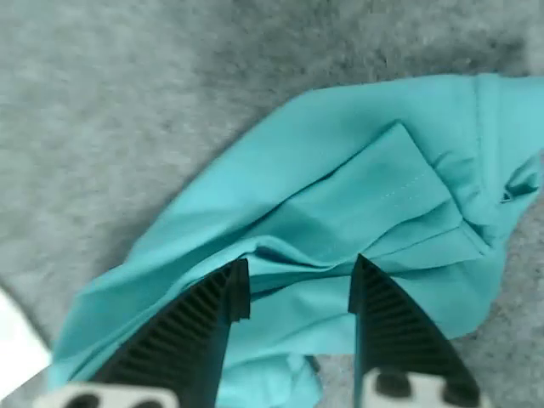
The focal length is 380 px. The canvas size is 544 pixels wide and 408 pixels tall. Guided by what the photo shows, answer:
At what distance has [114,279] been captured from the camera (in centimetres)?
18.6

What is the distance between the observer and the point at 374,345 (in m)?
0.088

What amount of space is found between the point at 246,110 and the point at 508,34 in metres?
0.123

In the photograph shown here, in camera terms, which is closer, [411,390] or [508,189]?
[411,390]

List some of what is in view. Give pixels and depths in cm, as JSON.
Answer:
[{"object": "teal shirt", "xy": [357, 205], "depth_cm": 17.3}]

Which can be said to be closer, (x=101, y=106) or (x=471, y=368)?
(x=101, y=106)

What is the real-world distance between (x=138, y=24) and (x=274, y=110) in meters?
0.074

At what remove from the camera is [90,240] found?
0.206 meters

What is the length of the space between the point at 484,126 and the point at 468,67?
1.40 inches

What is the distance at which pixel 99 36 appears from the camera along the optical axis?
182 mm

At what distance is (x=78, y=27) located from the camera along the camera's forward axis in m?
0.181

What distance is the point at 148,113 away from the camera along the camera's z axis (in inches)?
7.42

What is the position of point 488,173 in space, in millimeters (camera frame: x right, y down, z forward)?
(92, -13, 163)

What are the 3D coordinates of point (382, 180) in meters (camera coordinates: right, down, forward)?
(0.049, -0.011, 0.170)

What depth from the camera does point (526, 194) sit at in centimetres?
17.3

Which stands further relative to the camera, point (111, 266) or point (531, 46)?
point (111, 266)

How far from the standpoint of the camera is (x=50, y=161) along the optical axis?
0.197 metres

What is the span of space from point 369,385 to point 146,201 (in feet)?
0.508
